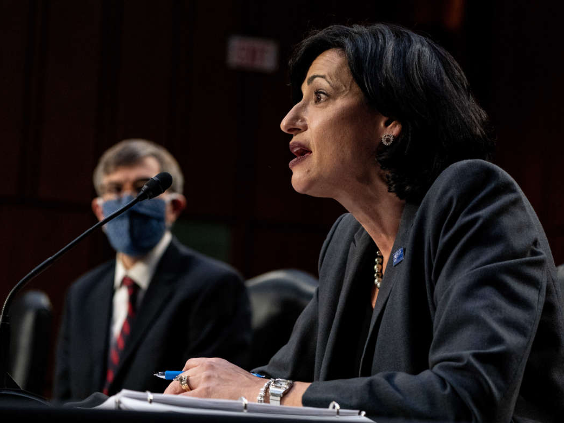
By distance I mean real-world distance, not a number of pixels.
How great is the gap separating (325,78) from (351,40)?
106 mm

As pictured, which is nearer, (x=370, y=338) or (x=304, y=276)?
(x=370, y=338)

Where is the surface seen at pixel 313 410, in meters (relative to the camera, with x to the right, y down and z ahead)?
(0.04, 0.26, 2.11)

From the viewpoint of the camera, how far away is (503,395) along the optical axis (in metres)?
2.55

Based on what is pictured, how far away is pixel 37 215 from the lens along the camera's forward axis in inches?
447

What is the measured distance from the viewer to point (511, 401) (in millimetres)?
2623

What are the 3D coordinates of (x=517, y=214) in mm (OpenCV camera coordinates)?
(421, 6, 2871)

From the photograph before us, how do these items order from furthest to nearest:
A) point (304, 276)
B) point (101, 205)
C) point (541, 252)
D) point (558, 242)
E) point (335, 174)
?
point (558, 242) > point (101, 205) > point (304, 276) > point (335, 174) > point (541, 252)

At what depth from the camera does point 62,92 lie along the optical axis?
1149 centimetres

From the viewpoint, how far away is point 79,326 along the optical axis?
707 cm

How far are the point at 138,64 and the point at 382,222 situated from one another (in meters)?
8.49

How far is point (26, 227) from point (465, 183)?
339 inches

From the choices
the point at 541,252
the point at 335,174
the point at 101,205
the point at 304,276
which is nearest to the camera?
the point at 541,252

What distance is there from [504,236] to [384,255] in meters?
0.89

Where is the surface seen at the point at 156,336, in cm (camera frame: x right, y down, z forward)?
(-50, 50, 637)

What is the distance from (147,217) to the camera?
6.85m

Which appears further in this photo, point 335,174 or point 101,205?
point 101,205

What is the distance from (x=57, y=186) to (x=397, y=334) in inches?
340

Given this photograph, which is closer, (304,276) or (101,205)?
(304,276)

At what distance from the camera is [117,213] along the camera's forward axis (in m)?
3.16

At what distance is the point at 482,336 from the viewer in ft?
8.37

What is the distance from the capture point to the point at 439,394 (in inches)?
96.7

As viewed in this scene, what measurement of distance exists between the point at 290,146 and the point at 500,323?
1.38 metres
